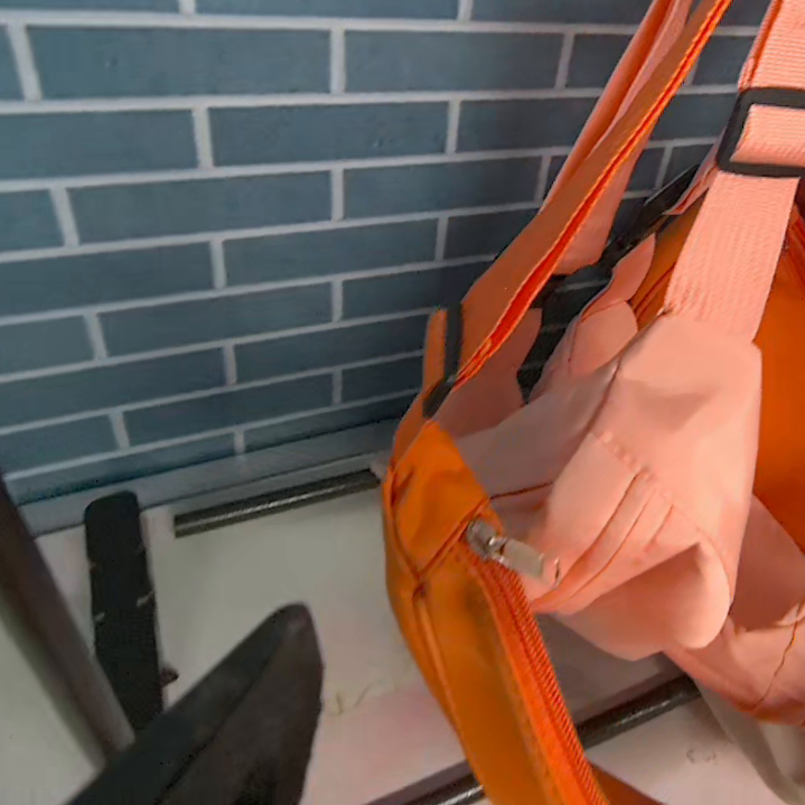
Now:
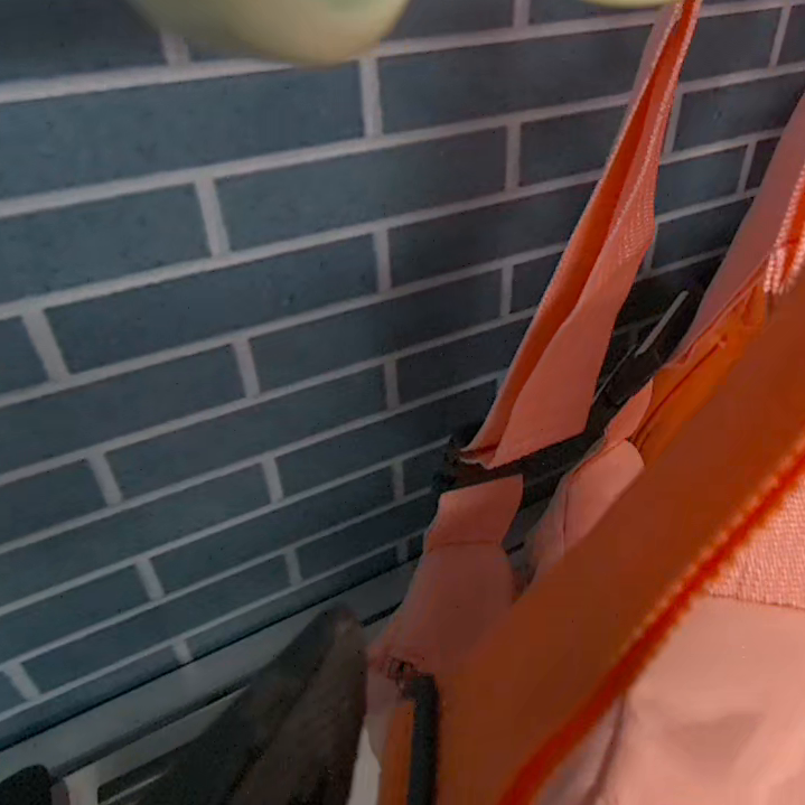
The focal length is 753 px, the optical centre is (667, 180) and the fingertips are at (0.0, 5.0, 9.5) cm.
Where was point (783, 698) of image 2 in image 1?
[724, 390]
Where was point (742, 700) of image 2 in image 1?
[695, 386]
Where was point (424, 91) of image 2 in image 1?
out of view
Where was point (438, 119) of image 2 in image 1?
[513, 16]
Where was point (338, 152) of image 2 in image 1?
[436, 28]
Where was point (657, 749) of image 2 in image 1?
[633, 409]
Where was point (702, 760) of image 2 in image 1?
[663, 418]
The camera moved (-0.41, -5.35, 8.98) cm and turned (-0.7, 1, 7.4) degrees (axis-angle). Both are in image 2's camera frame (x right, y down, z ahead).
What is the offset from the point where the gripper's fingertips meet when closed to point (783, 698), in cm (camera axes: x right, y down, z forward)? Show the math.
In image 1: (724, 390)
Lens distortion: small
Without the rotation = (724, 390) rotated by (0.7, -1, -7.4) degrees = (737, 372)
Parallax in y = 372 - 698 = -326 px
Pixels from centre = 372 - 180 = 192 px
Depth = (focal length * move down - pixels from centre * move ahead) / parallax = (753 * (-5.35) - 192 * 8.98) / (-326) = (-4028.55 - 1724.16) / (-326) = -5752.71 / (-326) = 17.6 cm
Right of the camera: about 2.7 cm
Down from the camera: about 11.3 cm
From the fingertips = (right, down, depth) - fingertips = (2.7, 11.3, 17.6) - (0.0, 5.0, 9.5) = (2.7, 6.3, 8.1) cm
Is that point where the fingertips would close? no
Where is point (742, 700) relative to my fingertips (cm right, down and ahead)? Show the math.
In image 1: (695, 386)
Lens distortion: small
Without the rotation = (695, 386) rotated by (0.7, -1, -7.4) degrees = (707, 372)
Parallax in y = 372 - 700 = -328 px
Pixels from centre = 372 - 180 = 192 px
Depth = (focal length * move down - pixels from centre * move ahead) / parallax = (753 * (-5.35) - 192 * 8.98) / (-328) = (-4028.55 - 1724.16) / (-328) = -5752.71 / (-328) = 17.5 cm
Right of the camera: about 1.8 cm
Down from the camera: about 11.2 cm
From the fingertips = (right, down, depth) - fingertips = (1.8, 11.2, 17.5) - (0.0, 5.0, 9.5) = (1.8, 6.2, 8.0) cm
Is that point where the fingertips would close? no
